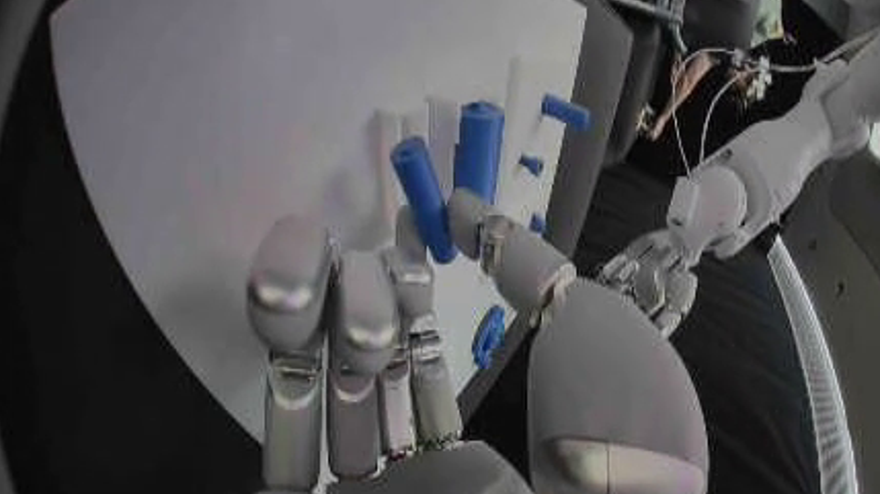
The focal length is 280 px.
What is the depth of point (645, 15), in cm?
81.9
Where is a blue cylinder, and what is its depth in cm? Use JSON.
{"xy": [481, 132], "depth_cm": 13.4}
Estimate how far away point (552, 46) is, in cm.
20.7
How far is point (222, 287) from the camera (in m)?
0.084
